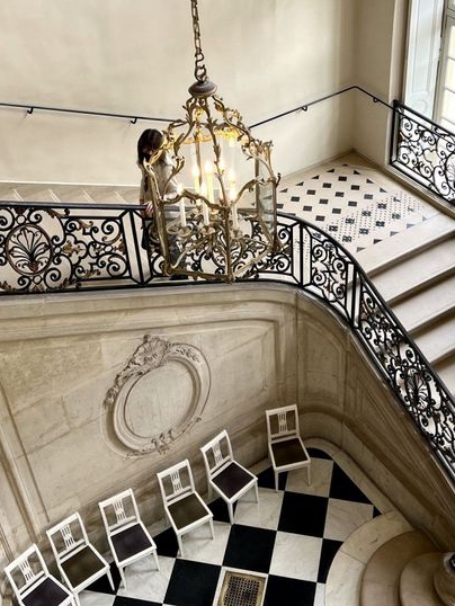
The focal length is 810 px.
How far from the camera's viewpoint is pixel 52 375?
20.7 ft

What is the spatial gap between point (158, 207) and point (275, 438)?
4.19 meters

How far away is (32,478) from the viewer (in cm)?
677

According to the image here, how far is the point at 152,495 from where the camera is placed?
768 centimetres

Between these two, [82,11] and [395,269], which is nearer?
[82,11]

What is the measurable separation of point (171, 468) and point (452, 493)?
8.17 ft

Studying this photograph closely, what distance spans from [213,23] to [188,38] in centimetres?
29

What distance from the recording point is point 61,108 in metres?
6.77

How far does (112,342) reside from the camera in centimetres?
638

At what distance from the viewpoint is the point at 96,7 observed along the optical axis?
6.49m

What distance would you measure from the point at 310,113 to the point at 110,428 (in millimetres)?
3793

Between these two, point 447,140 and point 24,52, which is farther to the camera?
point 447,140

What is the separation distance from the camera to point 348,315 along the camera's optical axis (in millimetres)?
6854

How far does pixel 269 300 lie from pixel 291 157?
7.32 ft

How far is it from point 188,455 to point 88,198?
257 centimetres

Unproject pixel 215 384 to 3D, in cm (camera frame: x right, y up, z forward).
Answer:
(-10, -72, 730)

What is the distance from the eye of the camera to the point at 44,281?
18.9ft

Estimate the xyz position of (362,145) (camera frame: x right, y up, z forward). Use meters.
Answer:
(1.49, 1.73, 8.81)

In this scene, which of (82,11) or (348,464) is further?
(348,464)

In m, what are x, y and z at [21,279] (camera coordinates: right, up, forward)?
(-1.43, 0.17, 5.69)

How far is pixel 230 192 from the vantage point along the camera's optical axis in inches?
161
